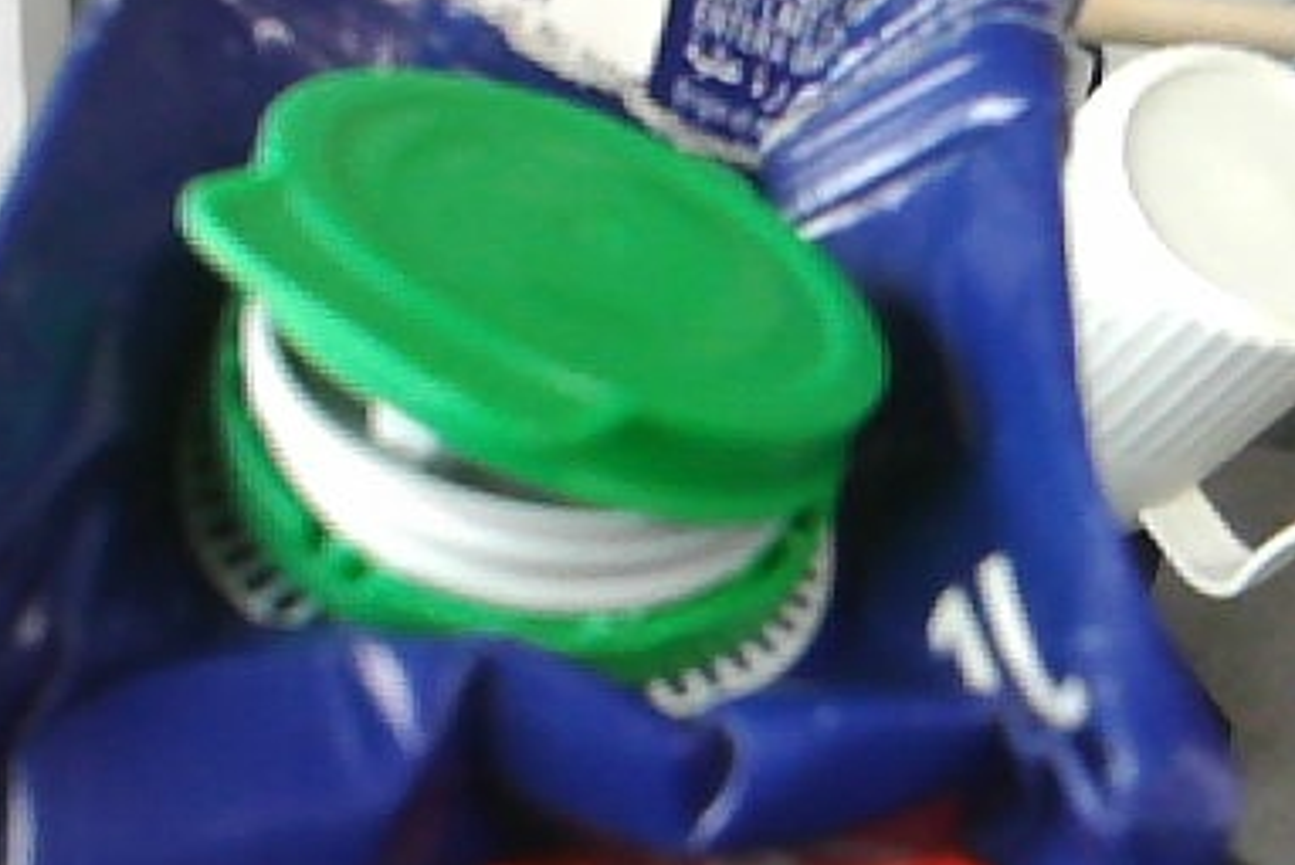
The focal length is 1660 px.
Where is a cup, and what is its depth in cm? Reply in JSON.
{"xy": [1239, 212], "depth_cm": 34.3}
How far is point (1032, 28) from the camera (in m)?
0.083
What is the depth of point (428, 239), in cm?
7.3
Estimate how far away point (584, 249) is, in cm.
7.7
